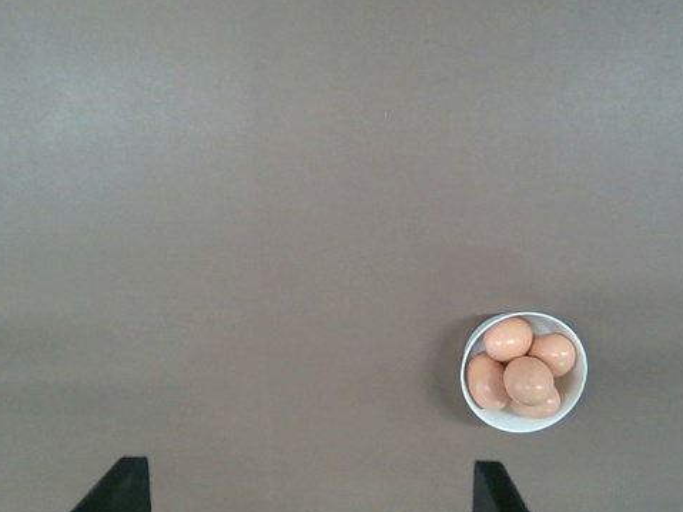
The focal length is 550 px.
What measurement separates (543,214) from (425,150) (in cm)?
13.1

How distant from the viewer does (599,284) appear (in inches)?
21.28

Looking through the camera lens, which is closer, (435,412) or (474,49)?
(474,49)

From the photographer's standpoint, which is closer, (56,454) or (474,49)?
(474,49)

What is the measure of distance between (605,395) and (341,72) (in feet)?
1.37

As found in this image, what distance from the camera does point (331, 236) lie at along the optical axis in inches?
21.23

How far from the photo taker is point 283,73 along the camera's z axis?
0.52 metres

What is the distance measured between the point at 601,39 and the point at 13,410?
68.8cm

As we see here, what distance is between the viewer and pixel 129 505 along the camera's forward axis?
0.440ft

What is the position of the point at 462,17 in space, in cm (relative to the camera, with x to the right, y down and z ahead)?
(11.2, -21.9, 50.9)

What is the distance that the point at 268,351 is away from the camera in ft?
1.83

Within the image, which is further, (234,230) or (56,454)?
(56,454)

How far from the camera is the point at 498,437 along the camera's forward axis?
565mm

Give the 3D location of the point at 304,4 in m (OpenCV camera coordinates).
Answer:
(-0.034, -0.230, 0.510)

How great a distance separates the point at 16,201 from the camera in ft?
1.78

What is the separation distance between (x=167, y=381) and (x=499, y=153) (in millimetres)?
401

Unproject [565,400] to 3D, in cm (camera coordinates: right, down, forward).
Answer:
(21.3, 13.7, 51.5)

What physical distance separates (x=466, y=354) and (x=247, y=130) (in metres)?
0.29

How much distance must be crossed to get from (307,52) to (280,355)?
0.29m

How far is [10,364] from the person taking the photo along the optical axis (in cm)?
56.5

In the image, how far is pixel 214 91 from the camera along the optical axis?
0.52 m
